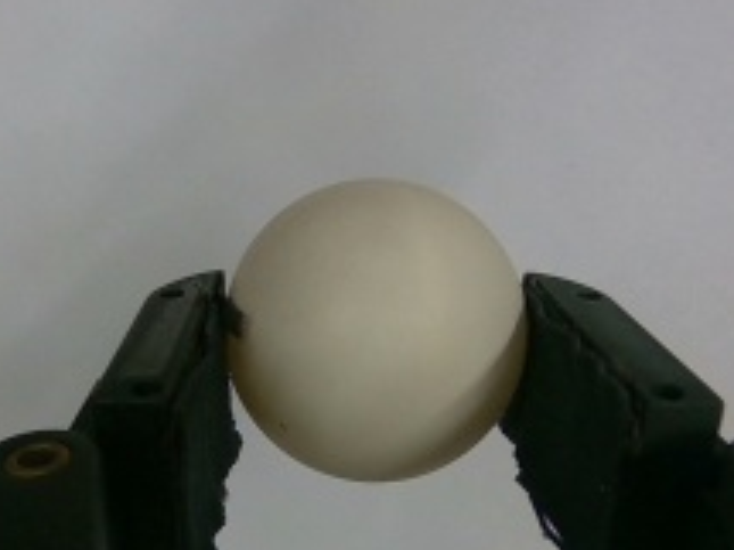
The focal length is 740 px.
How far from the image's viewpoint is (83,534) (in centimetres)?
5.9

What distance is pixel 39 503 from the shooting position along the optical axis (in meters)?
0.062

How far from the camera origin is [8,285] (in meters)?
0.239

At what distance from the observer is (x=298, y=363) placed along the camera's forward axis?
9.0 cm

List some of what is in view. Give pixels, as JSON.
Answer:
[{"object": "cream-white ball", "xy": [377, 326]}]

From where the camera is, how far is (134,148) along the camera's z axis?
0.250 metres

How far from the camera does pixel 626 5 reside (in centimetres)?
27.2

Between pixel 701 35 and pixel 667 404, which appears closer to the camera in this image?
pixel 667 404

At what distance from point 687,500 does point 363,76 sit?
20.9 centimetres

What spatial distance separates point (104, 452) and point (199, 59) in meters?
0.209

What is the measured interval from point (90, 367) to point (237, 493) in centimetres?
6.4

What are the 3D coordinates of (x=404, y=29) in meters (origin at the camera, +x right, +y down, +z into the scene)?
(0.012, -0.085, 0.264)

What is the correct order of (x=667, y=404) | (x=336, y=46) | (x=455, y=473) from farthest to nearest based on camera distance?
(x=336, y=46) → (x=455, y=473) → (x=667, y=404)

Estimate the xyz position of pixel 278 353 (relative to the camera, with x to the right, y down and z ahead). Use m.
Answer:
(-0.011, 0.010, 0.091)

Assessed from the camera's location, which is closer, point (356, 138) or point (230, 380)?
point (230, 380)

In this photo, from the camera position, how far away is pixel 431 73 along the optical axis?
26.2 centimetres

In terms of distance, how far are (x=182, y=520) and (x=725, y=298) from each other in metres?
0.228

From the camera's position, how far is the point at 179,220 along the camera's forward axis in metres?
0.247
